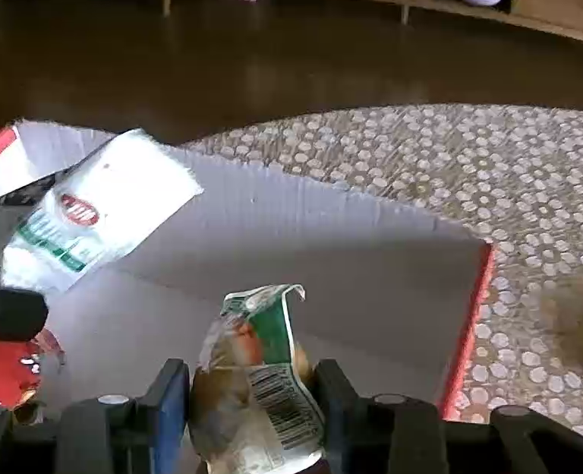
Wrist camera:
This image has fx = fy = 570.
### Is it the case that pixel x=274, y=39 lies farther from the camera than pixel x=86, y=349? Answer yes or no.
Yes

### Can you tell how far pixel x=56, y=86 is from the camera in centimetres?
Approx. 151 centimetres

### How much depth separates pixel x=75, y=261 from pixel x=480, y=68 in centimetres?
Approx. 133 centimetres

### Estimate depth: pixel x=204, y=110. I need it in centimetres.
Approx. 139 centimetres

